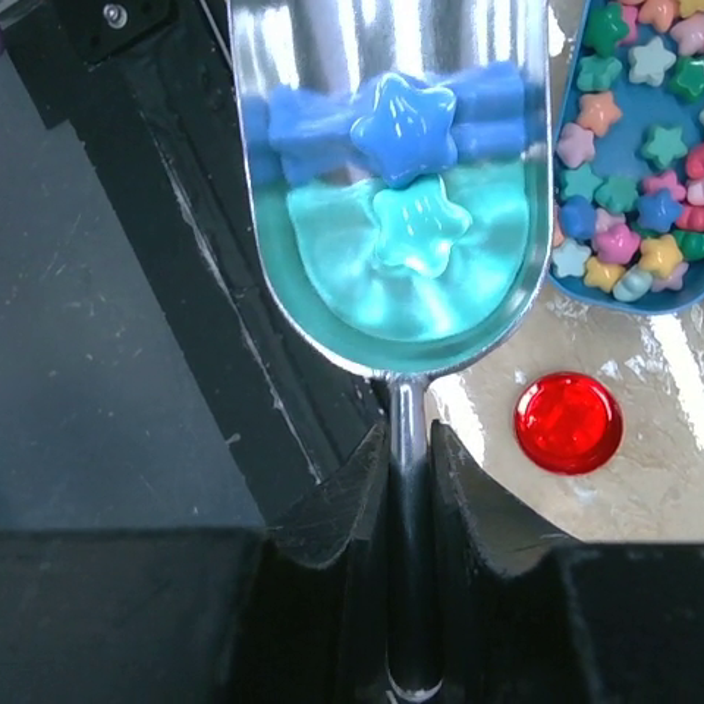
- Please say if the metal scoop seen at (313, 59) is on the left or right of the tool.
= left
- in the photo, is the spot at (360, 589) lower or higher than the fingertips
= Lower
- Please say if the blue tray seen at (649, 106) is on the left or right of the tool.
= right
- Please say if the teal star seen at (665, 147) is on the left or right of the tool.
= right
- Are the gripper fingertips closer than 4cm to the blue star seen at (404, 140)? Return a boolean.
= False
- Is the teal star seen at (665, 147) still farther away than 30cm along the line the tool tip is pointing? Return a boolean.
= False
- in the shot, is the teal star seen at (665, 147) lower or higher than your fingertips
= Higher
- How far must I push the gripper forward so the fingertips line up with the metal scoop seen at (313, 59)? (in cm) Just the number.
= 3.3
